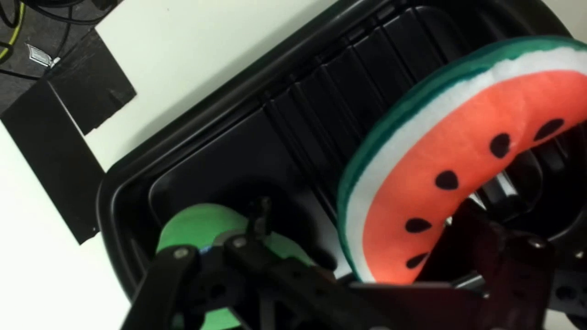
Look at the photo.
(1) Would the spot at pixel (468, 15) be farther from the viewpoint than the watermelon-slice plush at pixel (403, 183)? Write 1 for yes and 0 for no.
Solution: 1
(2) Is the spot at pixel (440, 304) nearer the camera than the spot at pixel (562, 157), or is it the reverse?
Solution: the spot at pixel (440, 304)
(3) depth of the spot at pixel (340, 85)
I need it in cm. Round it.
Solution: 19 cm
(4) Need to know the nearer one: the spot at pixel (410, 41) or the spot at pixel (499, 74).
Solution: the spot at pixel (499, 74)
(5) Please tell me the depth of the spot at pixel (556, 169) as seen from the camera. I need it in cm. Round it.
Solution: 16 cm
